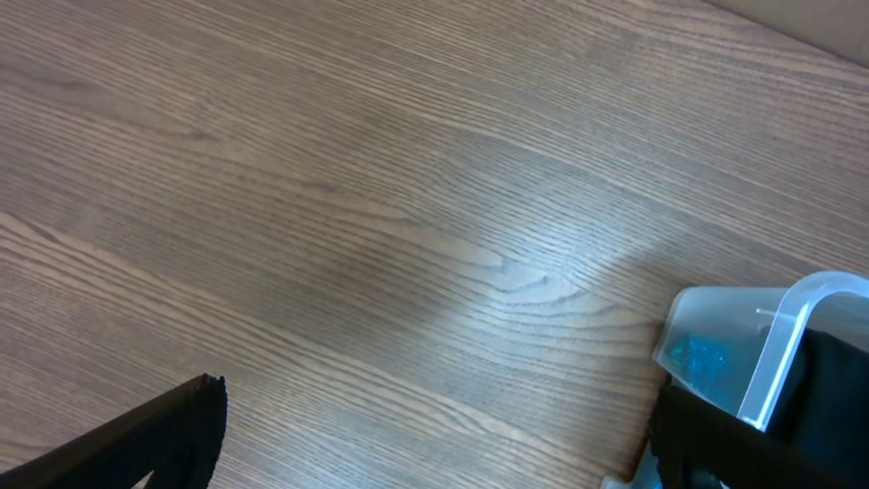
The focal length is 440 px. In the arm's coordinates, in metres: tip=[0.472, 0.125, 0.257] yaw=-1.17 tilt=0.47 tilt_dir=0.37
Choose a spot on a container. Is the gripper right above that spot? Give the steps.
Container: at (728, 344)
Spot straight below the gripper: (429, 292)
Offset right in the picture ≈ 0.198 m
Offset up in the picture ≈ -0.025 m
Picture right, in the arm's axes = (cos(yaw), sin(yaw)) = (cos(-1.17), sin(-1.17)) = (0.390, -0.921)
Picture up, in the arm's axes = (-sin(yaw), cos(yaw)) = (0.921, 0.390)
Move = offset right × picture right + offset up × picture up = 0.198 × (0.390, -0.921) + (-0.025) × (0.921, 0.390) = (0.054, -0.192) m
New position = tip + move = (0.472, 0.125) + (0.054, -0.192) = (0.526, -0.067) m
Distance to move = √(0.054² + (-0.192)²) = 0.199 m
Lined up (within 0.02 m)? 0.199 ≥ 0.02, so no
